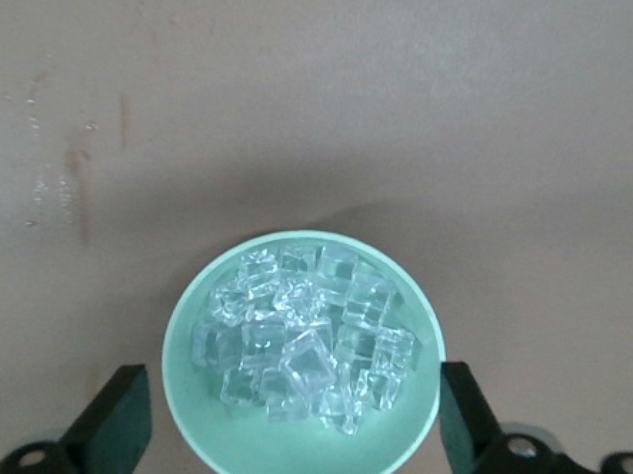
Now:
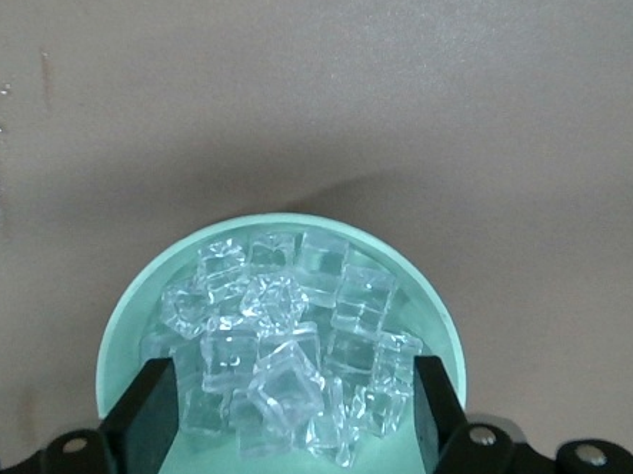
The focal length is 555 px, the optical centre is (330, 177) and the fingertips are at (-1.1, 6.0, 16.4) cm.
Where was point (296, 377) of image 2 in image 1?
[316, 355]
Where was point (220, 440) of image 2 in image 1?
[250, 410]
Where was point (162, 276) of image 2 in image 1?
[212, 277]
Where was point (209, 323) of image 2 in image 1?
[247, 315]
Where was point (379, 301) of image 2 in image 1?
[380, 302]
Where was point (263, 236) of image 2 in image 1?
[291, 248]
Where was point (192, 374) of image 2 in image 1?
[230, 356]
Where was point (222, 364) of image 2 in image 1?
[256, 346]
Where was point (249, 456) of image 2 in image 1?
[274, 421]
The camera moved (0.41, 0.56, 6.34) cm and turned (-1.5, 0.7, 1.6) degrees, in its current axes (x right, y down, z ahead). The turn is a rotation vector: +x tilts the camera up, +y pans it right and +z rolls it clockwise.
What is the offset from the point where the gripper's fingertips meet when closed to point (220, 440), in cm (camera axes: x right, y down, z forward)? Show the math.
Same point in image 1: (250, 410)
Lens distortion: small
With the camera's turn undone = (250, 410) rotated by (1.5, -0.7, -1.6) degrees = (250, 396)
Disparity in y = 396 − 440 = -44 px
Pixels from centre = 396 − 177 = 219 px
Depth = (focal length × move down − pixels from centre × move ahead) ÷ disparity = (555 × 0.56 − 219 × 6.34) ÷ (-44) = (310.8 − 1388.46) ÷ (-44) = -1077.66 ÷ (-44) = 24.5 cm
Right of the camera = (x − centre x) × depth ÷ focal length = (220 − 330) × 24.5 ÷ 555 = -4.9 cm
Down from the camera = (y − centre y) × depth ÷ focal length = (440 − 177) × 24.5 ÷ 555 = 11.6 cm
From the fingertips = (right, down, depth) − fingertips = (-4.9, 11.6, 24.5) − (-1.1, 6.0, 16.4) = (-3.8, 5.6, 8.1) cm
Between the fingers? no
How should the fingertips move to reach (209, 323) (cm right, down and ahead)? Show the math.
Same point in image 1: (247, 315)
Lens distortion: small
With the camera's turn undone = (247, 315) rotated by (1.5, -0.7, -1.6) degrees = (244, 302)
Disparity in x = 244 − 209 = 35 px
Pixels from centre = 244 − 330 = -86 px
Depth = (focal length × move right − pixels from centre × move ahead) ÷ disparity = (555 × 0.41 − (-86) × 6.34) ÷ 35 = (227.55 − (-545.24)) ÷ 35 = 772.79 ÷ 35 = 22.1 cm
Right of the camera = (x − centre x) × depth ÷ focal length = (209 − 330) × 22.1 ÷ 555 = -4.8 cm
Down from the camera = (y − centre y) × depth ÷ focal length = (323 − 177) × 22.1 ÷ 555 = 5.8 cm
From the fingertips = (right, down, depth) − fingertips = (-4.8, 5.8, 22.1) − (-1.1, 6.0, 16.4) = (-3.7, -0.2, 5.7) cm
Between the fingers? no
